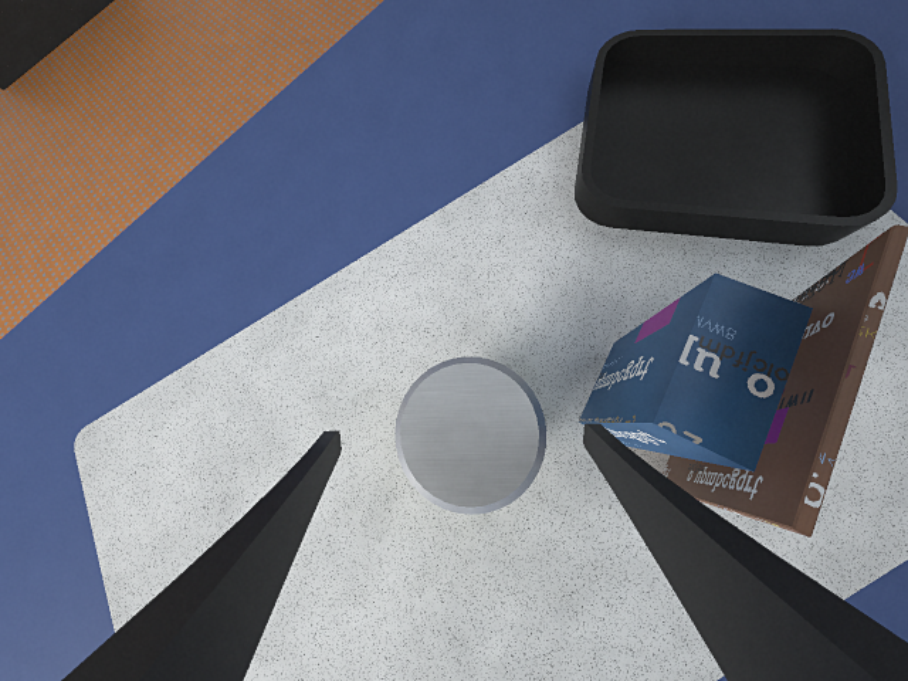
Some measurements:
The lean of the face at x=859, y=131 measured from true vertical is 0 degrees.
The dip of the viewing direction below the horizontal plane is 74 degrees.
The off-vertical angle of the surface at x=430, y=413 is 90 degrees.
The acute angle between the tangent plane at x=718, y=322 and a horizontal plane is 0 degrees.
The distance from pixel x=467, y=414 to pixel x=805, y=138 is 37.6 centimetres.
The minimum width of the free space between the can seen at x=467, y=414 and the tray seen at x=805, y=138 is 16.4 centimetres.
